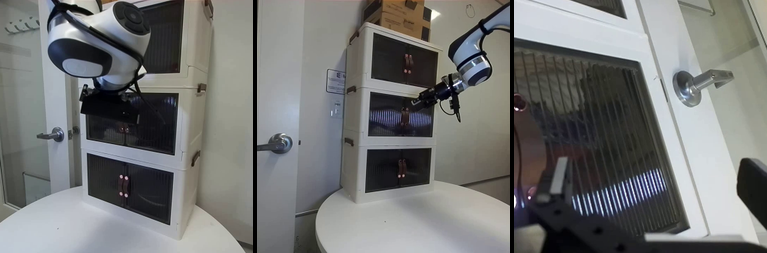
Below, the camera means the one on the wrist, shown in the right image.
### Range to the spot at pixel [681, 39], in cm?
~79.3cm

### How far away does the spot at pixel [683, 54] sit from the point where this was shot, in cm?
~77.4cm

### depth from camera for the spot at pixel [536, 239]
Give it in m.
~0.108m

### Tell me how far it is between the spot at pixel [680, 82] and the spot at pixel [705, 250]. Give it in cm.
~64.0cm

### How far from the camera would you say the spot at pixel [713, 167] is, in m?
~0.706m

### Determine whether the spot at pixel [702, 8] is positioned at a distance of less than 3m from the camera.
yes

